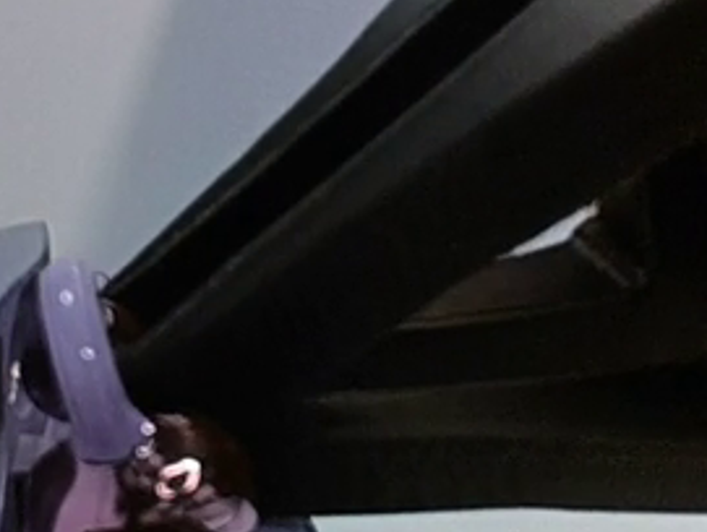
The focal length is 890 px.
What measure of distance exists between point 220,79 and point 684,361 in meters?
0.681

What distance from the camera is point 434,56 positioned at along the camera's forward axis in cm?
7.7

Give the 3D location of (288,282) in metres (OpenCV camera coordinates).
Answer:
(-0.005, 0.001, 0.067)

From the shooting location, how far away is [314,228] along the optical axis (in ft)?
0.219

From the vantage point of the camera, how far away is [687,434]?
3.08 inches

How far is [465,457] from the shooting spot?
0.250 feet

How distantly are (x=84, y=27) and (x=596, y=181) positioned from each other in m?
0.629

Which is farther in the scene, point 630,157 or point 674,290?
point 674,290

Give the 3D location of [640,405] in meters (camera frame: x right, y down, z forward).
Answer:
(0.027, 0.013, 0.082)

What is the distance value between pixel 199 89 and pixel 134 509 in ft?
2.230

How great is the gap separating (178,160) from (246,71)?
0.108 meters

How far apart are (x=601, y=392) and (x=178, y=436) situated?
0.040 metres

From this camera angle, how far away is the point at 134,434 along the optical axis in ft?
0.210

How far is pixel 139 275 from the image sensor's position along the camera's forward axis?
0.080m

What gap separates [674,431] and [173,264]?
0.049 meters

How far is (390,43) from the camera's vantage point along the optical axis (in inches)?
3.10

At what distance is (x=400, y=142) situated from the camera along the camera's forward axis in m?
0.067

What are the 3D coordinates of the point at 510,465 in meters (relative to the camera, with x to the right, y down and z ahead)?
(0.014, 0.018, 0.077)

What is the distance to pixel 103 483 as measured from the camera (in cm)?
6.3
